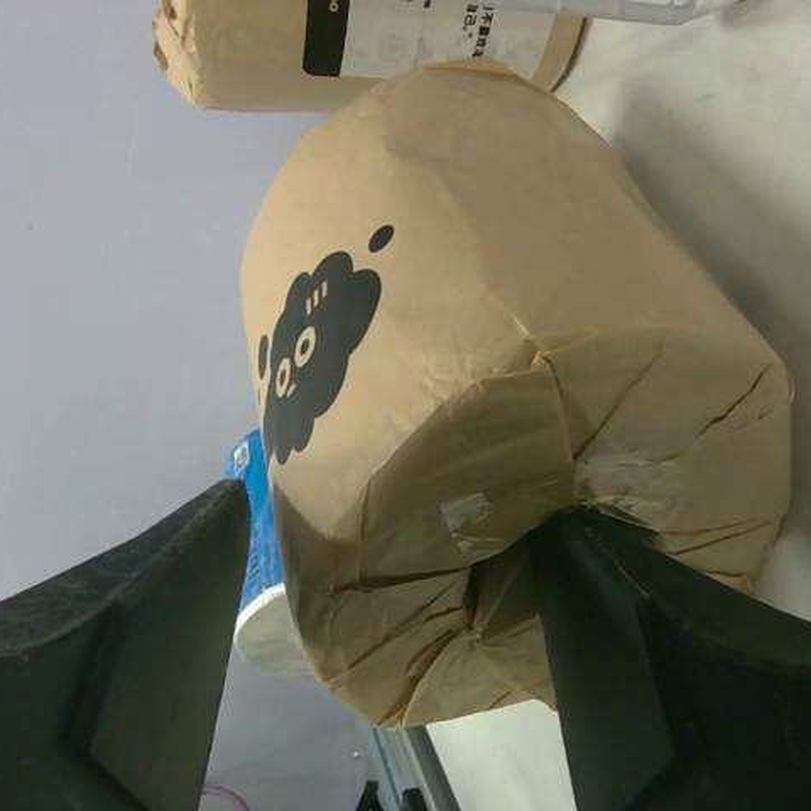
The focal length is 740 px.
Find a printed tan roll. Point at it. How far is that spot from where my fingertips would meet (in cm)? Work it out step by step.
Where the fingertips would meet: pixel (388, 494), depth ≈ 14.9 cm
Printed tan roll: pixel (516, 370), depth ≈ 10.5 cm
Ahead = object depth - fingertip depth = 10.5 - 14.9 = -4.4 cm
Right of the fingertips ≈ 1.9 cm
Down from the fingertips ≈ -2.3 cm
Total distance = √(ahead² + right² + down²) = √((-4.4)² + 1.9² + (-2.3)²) = 5.3 cm
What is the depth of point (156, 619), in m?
0.09
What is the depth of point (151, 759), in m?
0.09
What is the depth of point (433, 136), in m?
0.15
